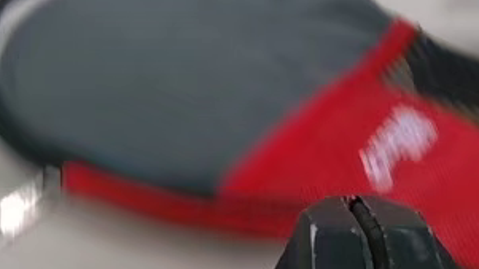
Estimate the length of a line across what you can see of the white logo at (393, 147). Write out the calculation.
Real span ≈ 1.6 cm
Endpoints: (375, 131), (409, 160)
Apparent span = √((409 - 375)² + (160 - 131)²) = 45 px
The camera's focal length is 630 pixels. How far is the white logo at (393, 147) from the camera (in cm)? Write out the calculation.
Distance = focal length · real span / apparent span = 630 · 1.6 / 45 = 22.4 cm
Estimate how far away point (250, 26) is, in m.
0.282
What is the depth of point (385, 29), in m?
0.280
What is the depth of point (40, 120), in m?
0.229
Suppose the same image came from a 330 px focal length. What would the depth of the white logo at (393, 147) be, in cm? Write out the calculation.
Distance = focal length · real span / apparent span = 330 · 1.6 / 45 = 11.7 cm
